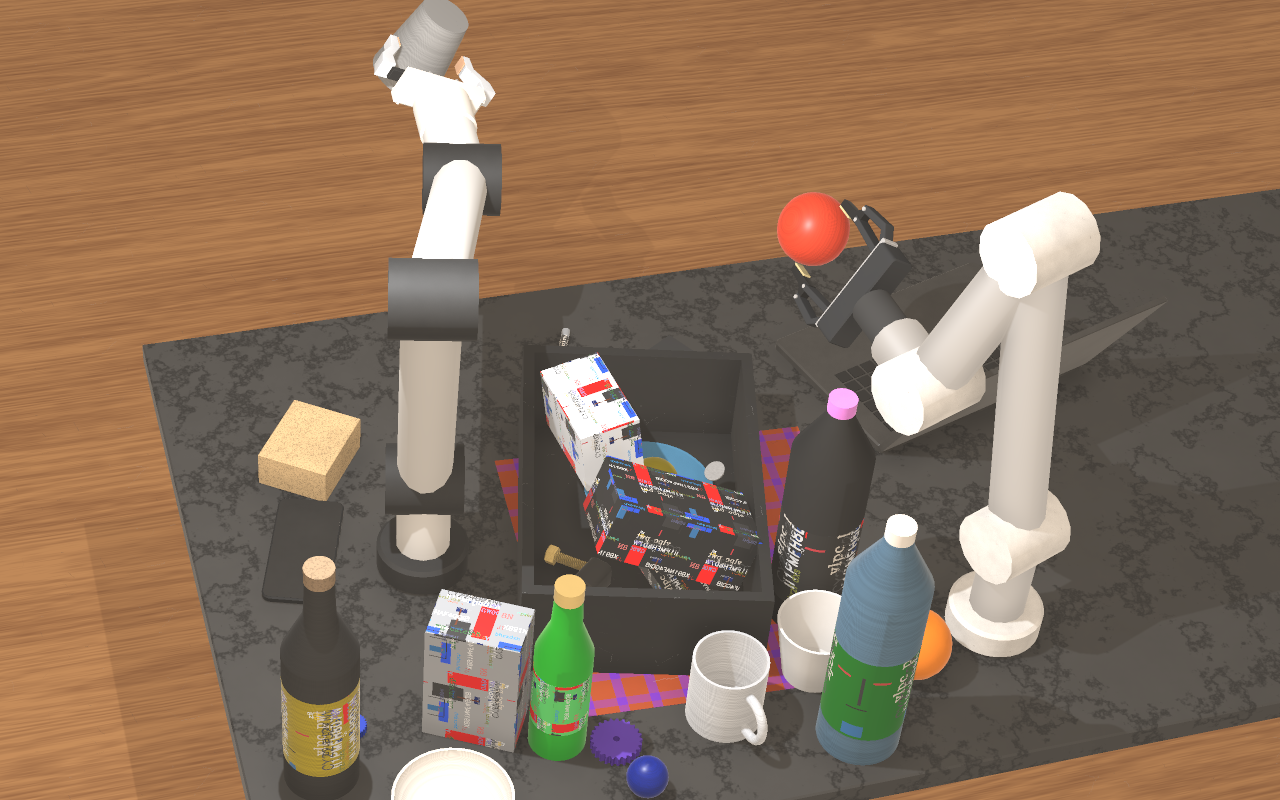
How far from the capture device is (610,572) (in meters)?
2.695

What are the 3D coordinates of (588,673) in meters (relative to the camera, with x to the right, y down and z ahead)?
(-0.051, 0.271, 2.466)

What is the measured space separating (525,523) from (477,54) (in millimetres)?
2277

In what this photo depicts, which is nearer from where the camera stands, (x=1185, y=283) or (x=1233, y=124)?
(x=1185, y=283)

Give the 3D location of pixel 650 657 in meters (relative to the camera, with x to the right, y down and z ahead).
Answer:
(0.011, 0.270, 2.614)

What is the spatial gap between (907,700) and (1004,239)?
0.487 meters

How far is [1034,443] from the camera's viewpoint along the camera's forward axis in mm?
2522

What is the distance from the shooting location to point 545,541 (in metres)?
2.757

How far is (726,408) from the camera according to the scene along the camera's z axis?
287.8cm

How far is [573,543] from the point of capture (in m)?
2.758

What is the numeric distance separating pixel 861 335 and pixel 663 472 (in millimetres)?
476

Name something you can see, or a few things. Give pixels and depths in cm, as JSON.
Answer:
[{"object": "cup", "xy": [807, 637], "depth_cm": 266.6}]

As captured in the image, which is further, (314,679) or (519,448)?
(519,448)

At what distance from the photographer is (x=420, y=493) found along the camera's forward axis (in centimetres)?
259.9

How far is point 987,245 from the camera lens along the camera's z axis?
2.414 meters

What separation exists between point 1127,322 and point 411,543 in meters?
0.870

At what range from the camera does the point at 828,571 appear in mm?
2622

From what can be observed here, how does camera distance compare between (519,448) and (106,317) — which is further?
(106,317)
